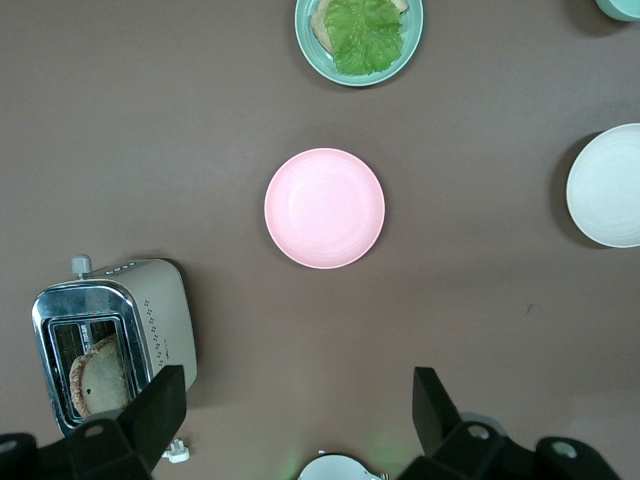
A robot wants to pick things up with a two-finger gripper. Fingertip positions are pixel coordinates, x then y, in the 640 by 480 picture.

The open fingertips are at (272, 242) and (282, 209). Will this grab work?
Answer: No

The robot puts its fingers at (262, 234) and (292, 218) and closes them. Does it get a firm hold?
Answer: Yes

